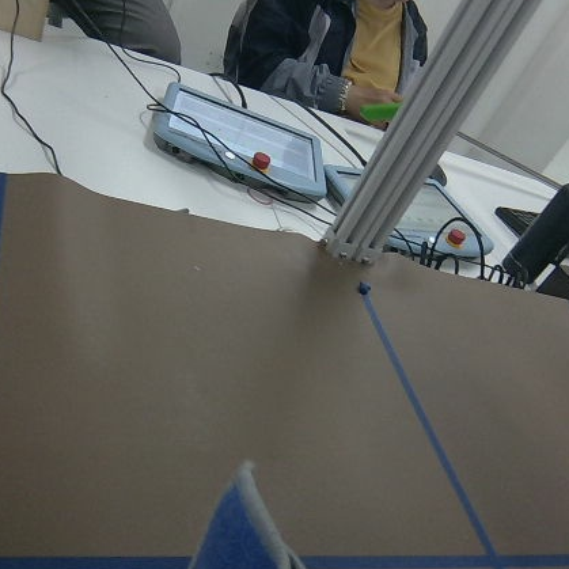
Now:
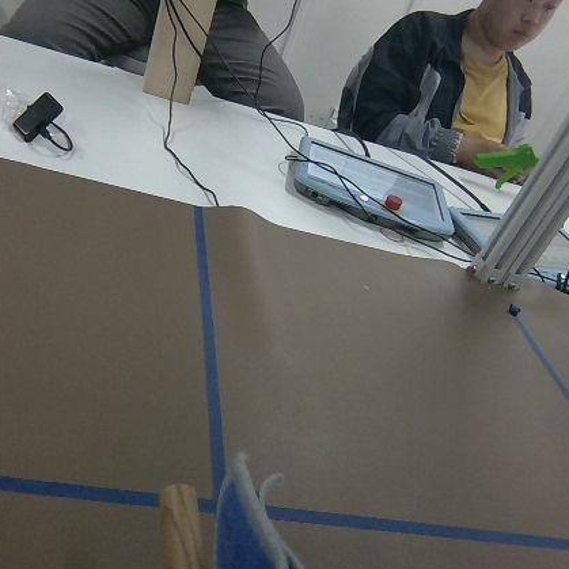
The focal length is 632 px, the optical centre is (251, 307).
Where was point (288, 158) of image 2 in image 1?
[151, 107]
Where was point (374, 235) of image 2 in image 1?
[239, 197]
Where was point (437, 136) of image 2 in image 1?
[325, 83]
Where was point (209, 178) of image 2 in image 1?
[51, 131]
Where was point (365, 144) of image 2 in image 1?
[244, 92]
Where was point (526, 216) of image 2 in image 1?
[377, 185]
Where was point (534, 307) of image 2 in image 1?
[387, 284]
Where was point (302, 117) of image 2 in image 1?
[178, 58]
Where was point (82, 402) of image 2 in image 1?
out of view
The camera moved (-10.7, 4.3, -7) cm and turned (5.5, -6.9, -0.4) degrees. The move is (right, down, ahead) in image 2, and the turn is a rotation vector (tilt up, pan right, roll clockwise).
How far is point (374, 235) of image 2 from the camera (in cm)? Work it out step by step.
Match in image 1: (239, 197)
Lens distortion: small
Without the rotation = (239, 197) rotated by (-5.5, 6.9, 0.4) degrees = (316, 259)
Parallax in x = 316 - 374 = -58 px
Pixels from centre = 316 - 251 = 65 px
Depth = (focal length * move right - pixels from centre * move ahead) / parallax = (632 * (-10.7) - 65 * (-7)) / (-58) = (-6762.4 - (-455)) / (-58) = -6307.4 / (-58) = 108.7 cm
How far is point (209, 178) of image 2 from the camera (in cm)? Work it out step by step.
Match in image 1: (51, 131)
Lens distortion: small
Without the rotation = (51, 131) rotated by (-5.5, 6.9, 0.4) degrees = (136, 198)
Parallax in x = 136 - 209 = -73 px
Pixels from centre = 136 - 251 = -115 px
Depth = (focal length * move right - pixels from centre * move ahead) / parallax = (632 * (-10.7) - (-115) * (-7)) / (-73) = (-6762.4 - 805) / (-73) = -7567.4 / (-73) = 103.7 cm
